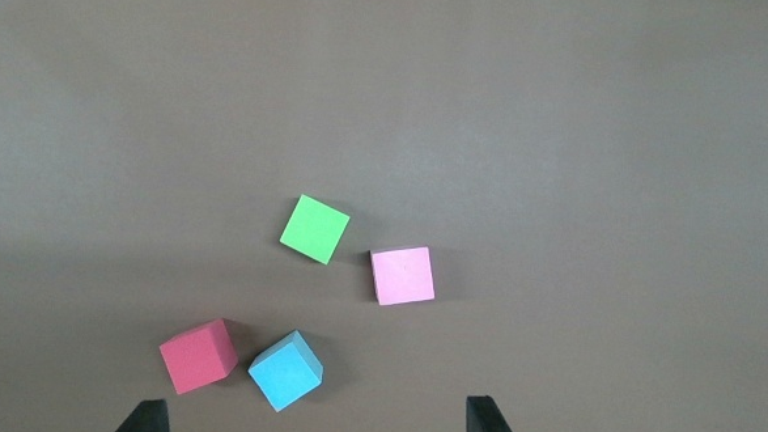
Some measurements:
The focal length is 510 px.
Query: To tow the green block at pixel x=315, y=225 farther from the pink block at pixel x=199, y=356, which way should the robot drag it, right or left?
Result: right
Query: If a waterline drawn on the image rose steadily from its bottom edge, which of the green block at pixel x=315, y=225 or the pink block at pixel x=199, y=356 would it reach first?
Result: the pink block
Query: In the camera image, if the gripper moves a little to the left, is it moving toward or away from the blue block at pixel x=287, y=369?
Result: toward
Query: After a vertical cut through the gripper's center, which piece, right or left, should I keep to hold on to the blue block at pixel x=287, y=369?
Result: left
Query: Sliding the green block at pixel x=315, y=225 toward the pink block at pixel x=199, y=356? Push it left or right, as the camera sees it?
Result: left
Query: With y pointing up, when moving the mouse from the green block at pixel x=315, y=225 to the pink block at pixel x=199, y=356, is the vertical offset negative or positive?
Result: negative
